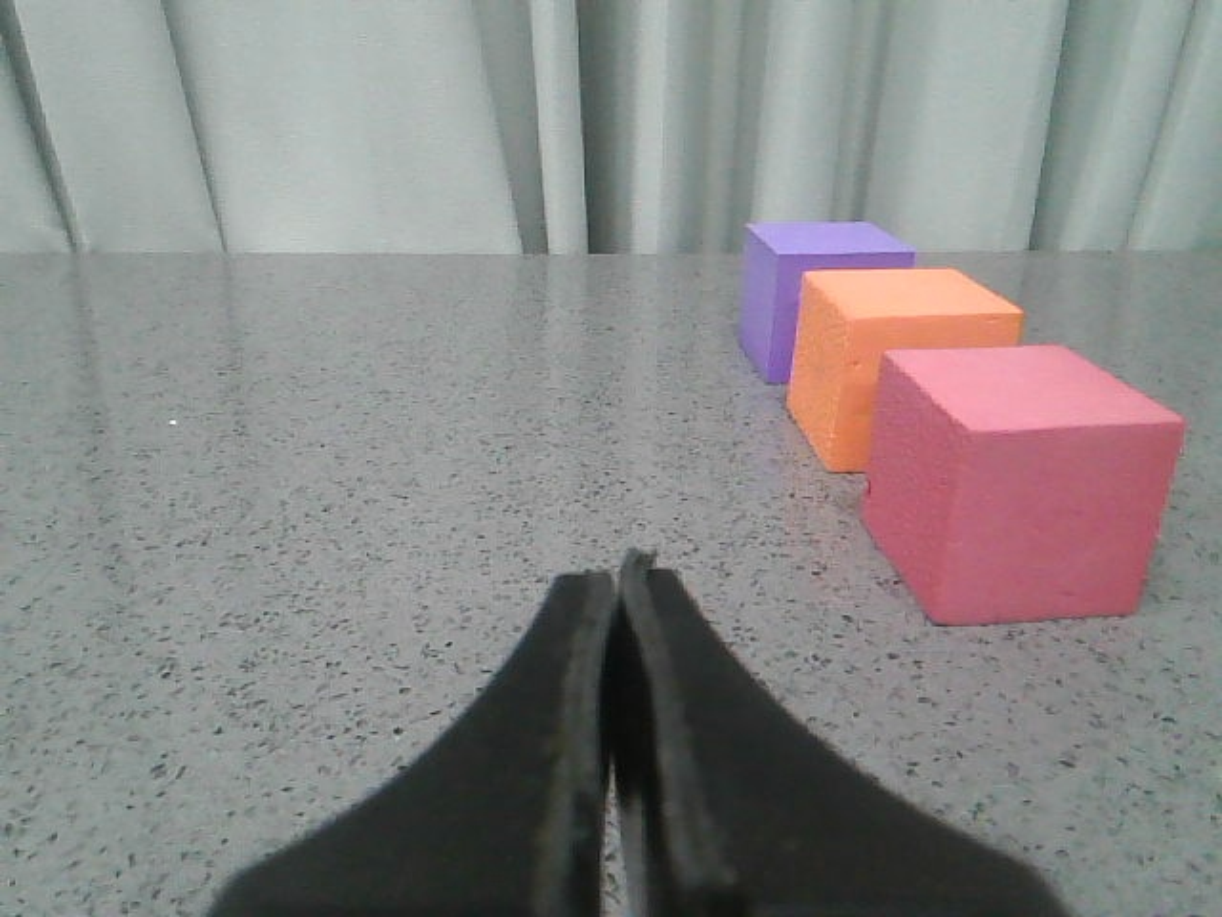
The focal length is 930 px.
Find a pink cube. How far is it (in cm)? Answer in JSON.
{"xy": [1020, 472], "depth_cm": 23.9}
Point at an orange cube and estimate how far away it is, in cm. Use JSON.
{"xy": [860, 314], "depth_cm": 32.0}
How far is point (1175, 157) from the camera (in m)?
0.63
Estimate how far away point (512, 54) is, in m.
0.61
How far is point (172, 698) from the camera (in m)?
0.23
